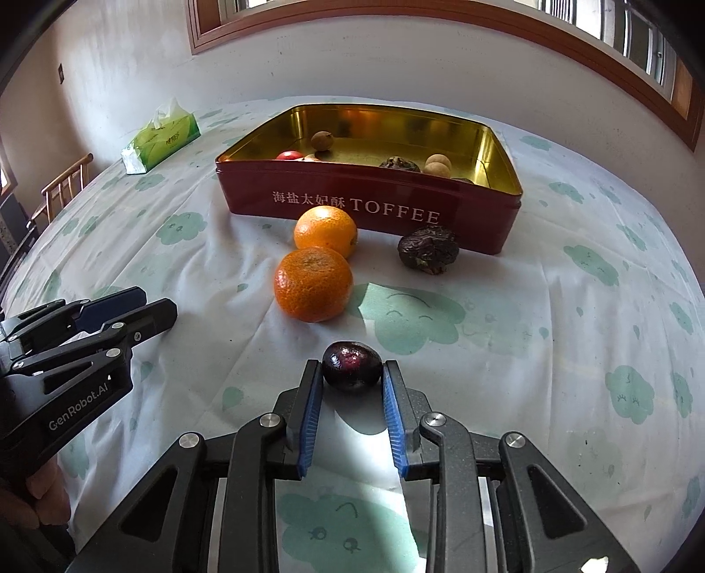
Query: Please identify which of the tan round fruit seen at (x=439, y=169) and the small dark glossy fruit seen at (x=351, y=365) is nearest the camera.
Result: small dark glossy fruit
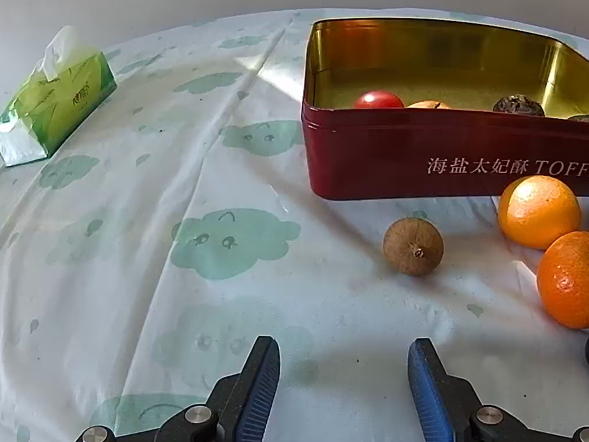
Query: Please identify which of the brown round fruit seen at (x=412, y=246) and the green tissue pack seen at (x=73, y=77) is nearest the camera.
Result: brown round fruit
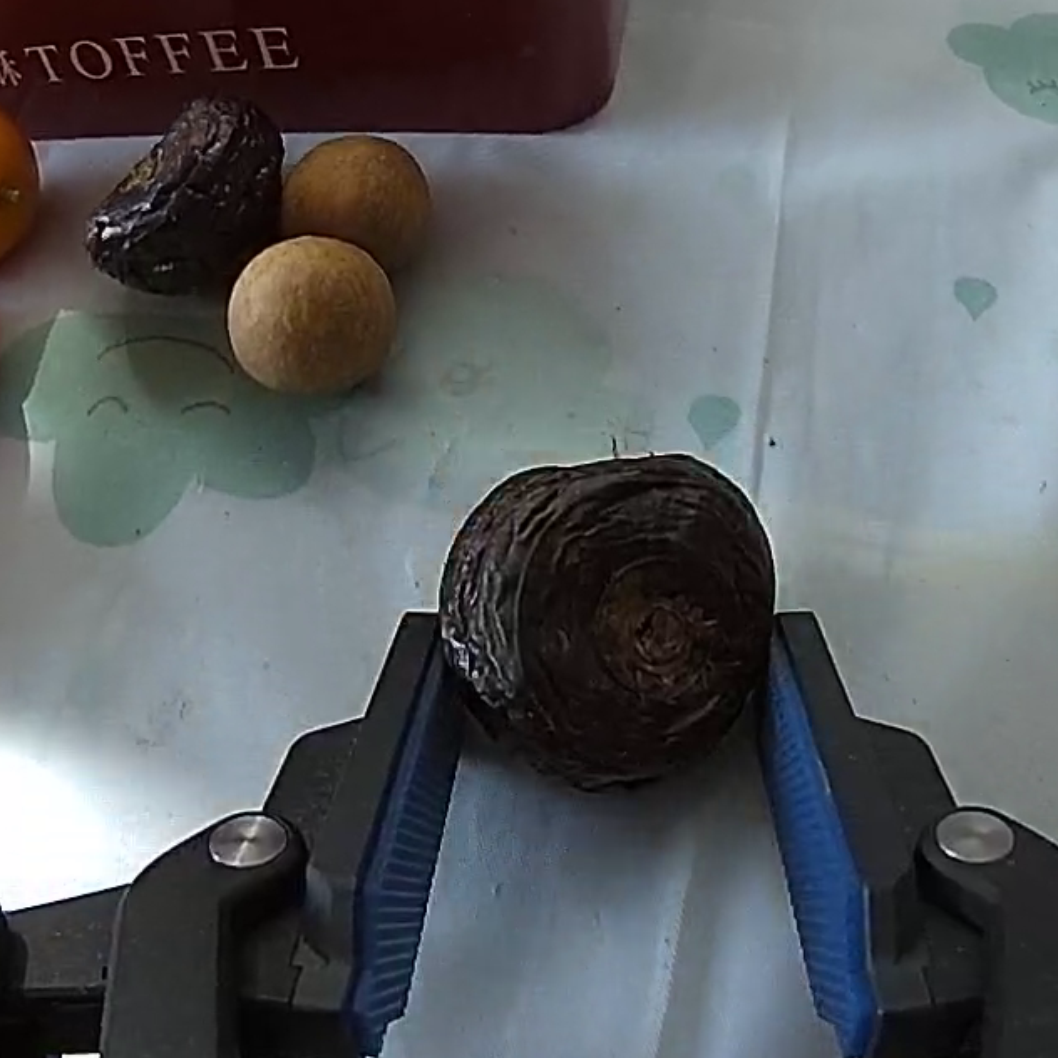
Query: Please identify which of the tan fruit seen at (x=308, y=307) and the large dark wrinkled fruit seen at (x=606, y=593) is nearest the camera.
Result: large dark wrinkled fruit
